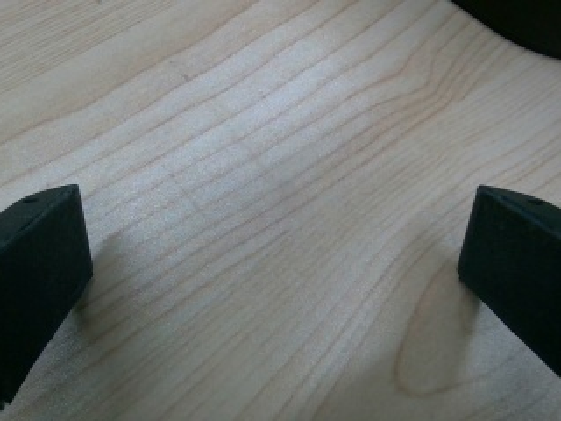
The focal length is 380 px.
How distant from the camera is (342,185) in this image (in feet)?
0.36

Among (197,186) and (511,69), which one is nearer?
(197,186)

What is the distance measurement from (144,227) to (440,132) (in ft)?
0.30

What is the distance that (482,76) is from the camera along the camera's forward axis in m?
0.13

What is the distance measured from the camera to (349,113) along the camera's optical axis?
0.12m

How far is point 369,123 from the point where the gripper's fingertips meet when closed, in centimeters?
3.9

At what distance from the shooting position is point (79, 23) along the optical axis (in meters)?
0.12

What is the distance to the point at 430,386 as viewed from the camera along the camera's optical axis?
3.60 inches

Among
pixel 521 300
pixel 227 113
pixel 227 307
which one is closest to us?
pixel 521 300

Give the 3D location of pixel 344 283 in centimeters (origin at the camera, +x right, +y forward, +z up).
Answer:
(1.6, 9.8, -1.8)

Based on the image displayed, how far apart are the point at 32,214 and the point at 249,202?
0.175 feet

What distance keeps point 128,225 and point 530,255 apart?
0.289 feet

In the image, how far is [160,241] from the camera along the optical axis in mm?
97

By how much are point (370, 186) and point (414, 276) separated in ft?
0.09

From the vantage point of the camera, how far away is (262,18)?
0.13 m

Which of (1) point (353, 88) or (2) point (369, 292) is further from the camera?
(1) point (353, 88)

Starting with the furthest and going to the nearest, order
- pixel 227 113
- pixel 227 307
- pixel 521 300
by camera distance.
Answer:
pixel 227 113 > pixel 227 307 > pixel 521 300

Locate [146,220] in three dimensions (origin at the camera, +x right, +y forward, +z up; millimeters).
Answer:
(-36, 99, -3)

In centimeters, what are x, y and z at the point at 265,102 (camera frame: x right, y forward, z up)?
(-0.5, 11.6, 3.3)

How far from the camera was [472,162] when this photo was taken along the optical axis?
0.12m

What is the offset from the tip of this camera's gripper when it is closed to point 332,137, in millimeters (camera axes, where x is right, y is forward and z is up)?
(15, 2, 23)

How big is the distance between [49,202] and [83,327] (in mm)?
35

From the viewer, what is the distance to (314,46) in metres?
0.13

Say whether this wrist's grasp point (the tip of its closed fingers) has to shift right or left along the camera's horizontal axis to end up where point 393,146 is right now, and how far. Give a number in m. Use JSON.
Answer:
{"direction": "right", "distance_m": 0.033}

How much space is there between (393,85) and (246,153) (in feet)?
0.17

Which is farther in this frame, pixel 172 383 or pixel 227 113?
pixel 227 113

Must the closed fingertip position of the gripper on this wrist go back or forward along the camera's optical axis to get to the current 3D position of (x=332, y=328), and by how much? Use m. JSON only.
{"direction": "back", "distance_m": 0.018}
